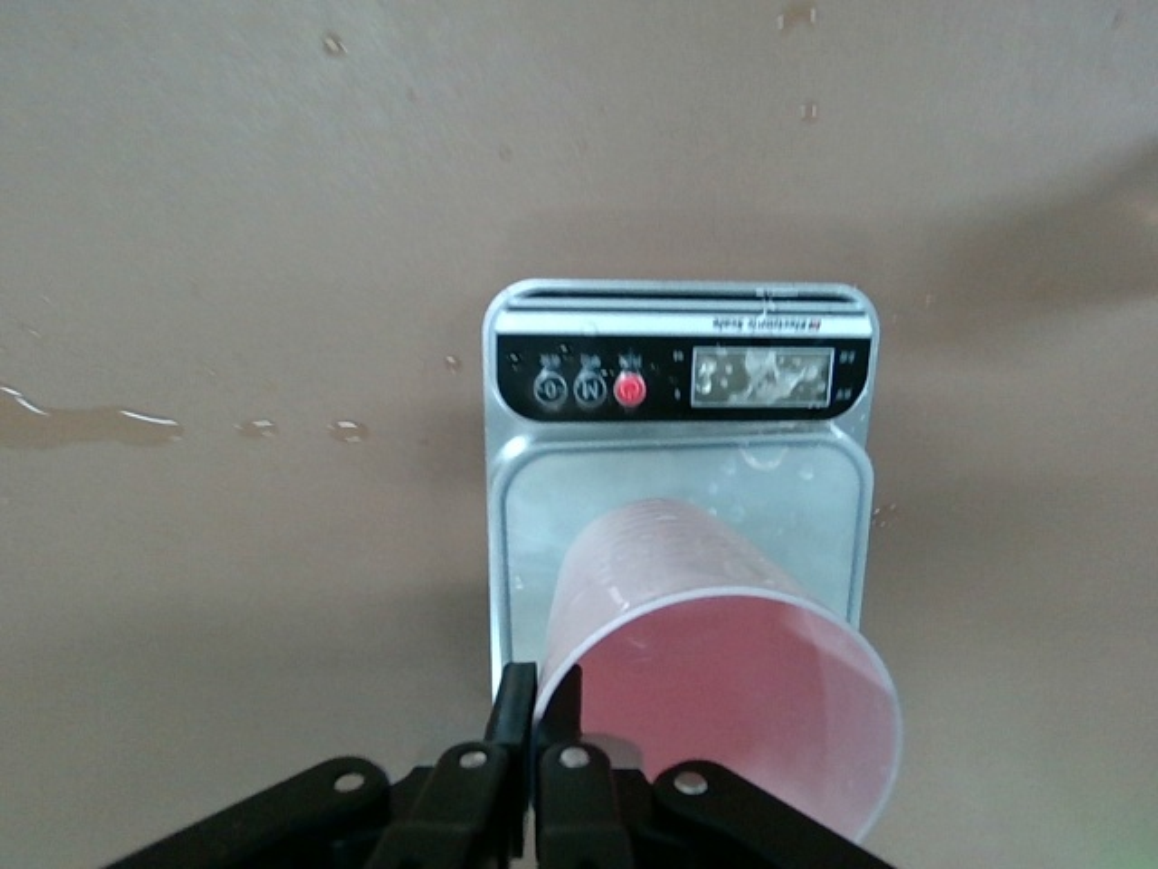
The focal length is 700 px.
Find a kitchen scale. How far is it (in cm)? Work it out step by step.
Position in the image: (713, 397)
Edge pixels: (490, 483), (871, 474)
Span in pixels = √((871 − 490)² + (483 − 474)²) = 381 px
Real span ≈ 14.1 cm
Distance from the camera = focal length × real span ÷ span in pixels = 700 × 14.1 ÷ 381 = 25.9 cm
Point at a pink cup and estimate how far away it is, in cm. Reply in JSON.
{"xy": [710, 659], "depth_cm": 21.3}
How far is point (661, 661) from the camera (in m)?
0.22
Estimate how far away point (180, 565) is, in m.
0.28
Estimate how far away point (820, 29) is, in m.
0.25
